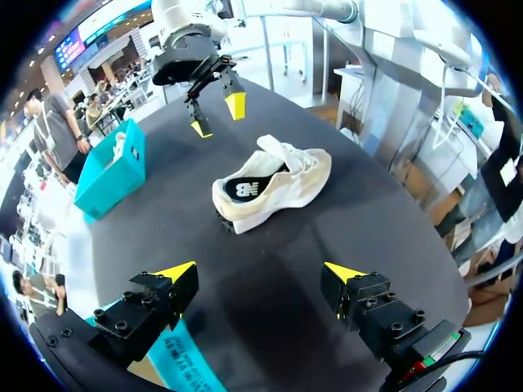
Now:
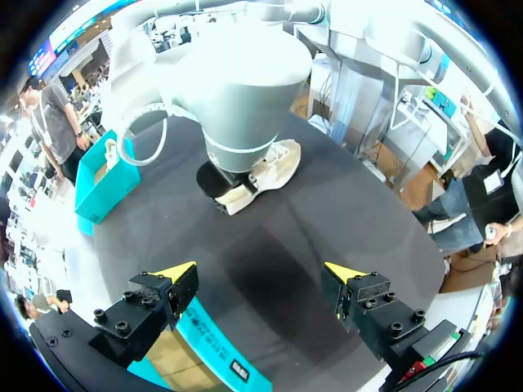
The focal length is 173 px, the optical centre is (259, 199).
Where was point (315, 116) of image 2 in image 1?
[344, 129]
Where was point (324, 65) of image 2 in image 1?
[355, 75]
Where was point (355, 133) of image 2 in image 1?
[387, 149]
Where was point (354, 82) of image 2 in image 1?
[390, 90]
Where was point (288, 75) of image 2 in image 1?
moved
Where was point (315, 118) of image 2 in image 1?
[344, 131]
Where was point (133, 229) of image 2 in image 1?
[130, 232]
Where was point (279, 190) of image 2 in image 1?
[301, 210]
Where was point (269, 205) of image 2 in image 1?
[287, 227]
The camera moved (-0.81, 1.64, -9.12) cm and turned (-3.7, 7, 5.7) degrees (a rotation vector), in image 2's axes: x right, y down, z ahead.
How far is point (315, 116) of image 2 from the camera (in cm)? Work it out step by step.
In image 1: (344, 129)
Lens distortion: too large to triangulate
Depth by eye ≈ 123.7 cm
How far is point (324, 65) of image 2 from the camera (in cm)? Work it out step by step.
In image 1: (355, 75)
Lens distortion: too large to triangulate
Depth by eye ≈ 92.9 cm
